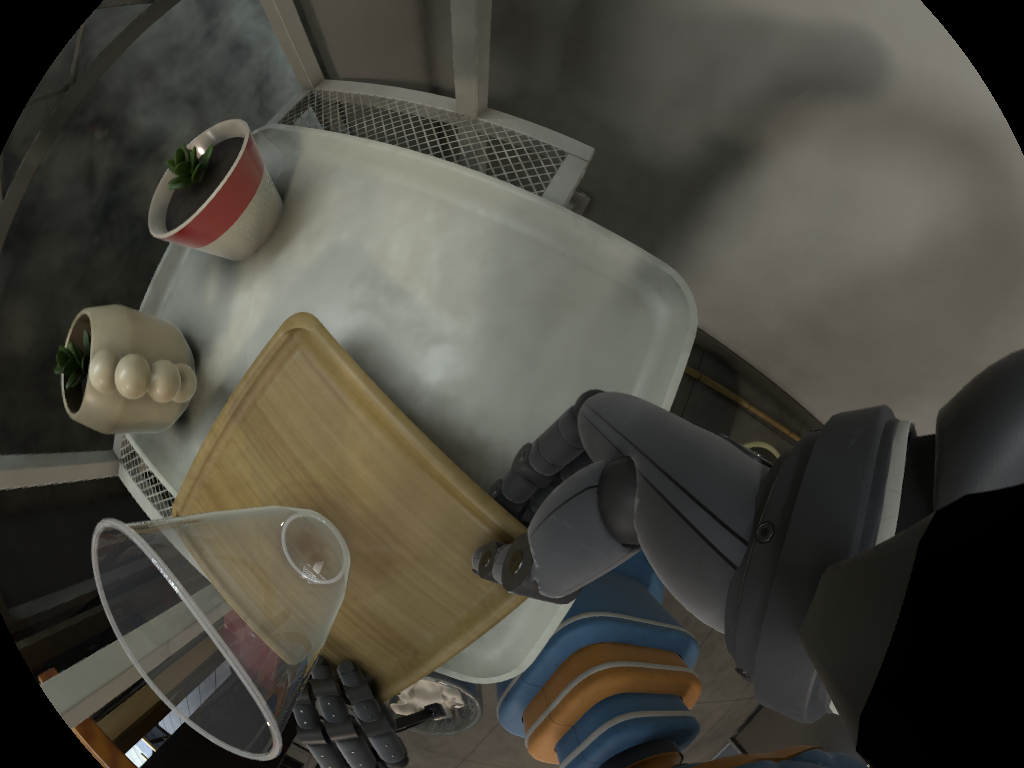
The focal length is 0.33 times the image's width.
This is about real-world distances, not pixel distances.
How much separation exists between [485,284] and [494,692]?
1294 mm

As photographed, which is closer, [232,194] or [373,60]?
[232,194]

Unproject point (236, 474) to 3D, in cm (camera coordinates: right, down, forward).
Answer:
(-17.0, 5.6, 15.5)

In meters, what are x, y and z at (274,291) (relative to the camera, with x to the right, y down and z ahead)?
(-0.183, -0.071, 0.209)

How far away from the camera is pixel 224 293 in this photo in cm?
20.5

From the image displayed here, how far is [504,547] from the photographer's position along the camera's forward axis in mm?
128

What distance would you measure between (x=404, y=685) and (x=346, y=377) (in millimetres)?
188

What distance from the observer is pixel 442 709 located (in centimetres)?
24.3

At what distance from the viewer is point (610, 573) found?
68.3 cm

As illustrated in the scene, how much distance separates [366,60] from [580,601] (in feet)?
3.042

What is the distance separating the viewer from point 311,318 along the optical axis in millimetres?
157

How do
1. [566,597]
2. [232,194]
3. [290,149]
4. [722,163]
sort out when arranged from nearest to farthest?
[566,597] → [232,194] → [290,149] → [722,163]

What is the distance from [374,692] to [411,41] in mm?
774

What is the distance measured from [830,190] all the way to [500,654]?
2.277ft

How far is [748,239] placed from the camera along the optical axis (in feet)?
1.619

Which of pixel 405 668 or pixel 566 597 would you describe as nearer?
pixel 566 597

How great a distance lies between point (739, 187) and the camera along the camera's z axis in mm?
402

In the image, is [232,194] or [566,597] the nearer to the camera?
[566,597]

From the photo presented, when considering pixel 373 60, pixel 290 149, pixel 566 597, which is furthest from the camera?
pixel 373 60

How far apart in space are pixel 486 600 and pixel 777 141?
2.004 feet

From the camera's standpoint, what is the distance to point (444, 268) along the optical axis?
220 millimetres

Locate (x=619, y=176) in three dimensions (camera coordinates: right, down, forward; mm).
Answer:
(203, -393, 534)

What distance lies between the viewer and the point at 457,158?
2.221ft
